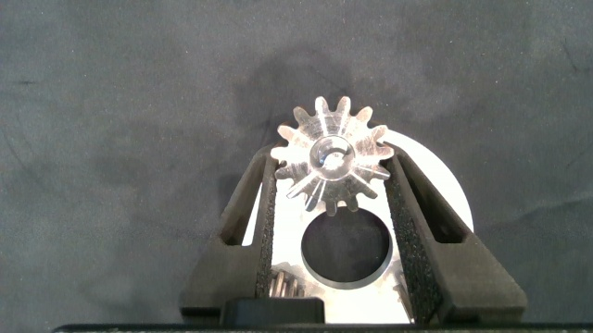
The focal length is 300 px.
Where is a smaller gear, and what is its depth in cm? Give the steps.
Position in the image: (332, 154)
Opposite edges: (320, 97), (342, 201)
Apparent size = sqrt((342 - 320)^2 + (201 - 97)^2) = 106 px
Actual size: about 3.7 cm
Depth = focal length * actual size / apparent size = 300 * 3.7 / 106 = 10.5 cm
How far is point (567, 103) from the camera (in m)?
0.15
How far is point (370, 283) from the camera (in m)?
0.17
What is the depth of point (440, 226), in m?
0.08
